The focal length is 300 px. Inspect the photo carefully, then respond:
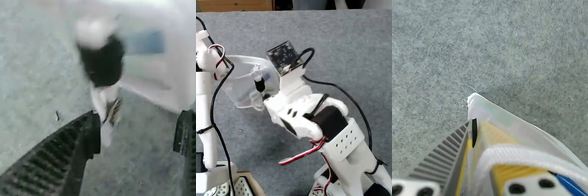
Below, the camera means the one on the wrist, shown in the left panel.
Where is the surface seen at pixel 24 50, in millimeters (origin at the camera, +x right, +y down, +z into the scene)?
(-81, -53, 332)

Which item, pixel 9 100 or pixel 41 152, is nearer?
pixel 41 152

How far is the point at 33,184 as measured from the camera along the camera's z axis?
9.7cm

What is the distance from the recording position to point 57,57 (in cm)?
32.2

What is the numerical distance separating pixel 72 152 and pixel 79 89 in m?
0.20

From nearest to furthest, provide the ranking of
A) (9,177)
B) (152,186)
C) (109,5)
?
(9,177), (109,5), (152,186)

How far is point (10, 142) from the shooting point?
0.31 meters

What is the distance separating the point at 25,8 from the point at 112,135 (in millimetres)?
177

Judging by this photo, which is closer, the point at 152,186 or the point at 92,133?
the point at 92,133

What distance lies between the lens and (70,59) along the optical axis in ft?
1.05

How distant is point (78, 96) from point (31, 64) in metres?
0.06

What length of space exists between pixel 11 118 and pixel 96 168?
102mm

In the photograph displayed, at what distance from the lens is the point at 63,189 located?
9.6 centimetres

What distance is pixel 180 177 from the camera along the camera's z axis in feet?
0.90

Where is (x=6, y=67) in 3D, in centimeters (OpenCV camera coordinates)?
(-9.9, -3.3, 33.0)

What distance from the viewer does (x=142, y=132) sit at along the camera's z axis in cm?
28.9

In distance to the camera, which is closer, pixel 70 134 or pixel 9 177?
pixel 9 177

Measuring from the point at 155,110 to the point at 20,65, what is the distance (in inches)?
5.99

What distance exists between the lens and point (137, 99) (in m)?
0.30

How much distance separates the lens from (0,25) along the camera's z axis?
34.4 centimetres

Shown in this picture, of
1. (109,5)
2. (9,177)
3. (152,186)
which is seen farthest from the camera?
(152,186)

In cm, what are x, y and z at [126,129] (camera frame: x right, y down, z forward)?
(2.8, 3.1, 29.2)

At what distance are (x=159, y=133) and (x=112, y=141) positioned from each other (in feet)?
0.15
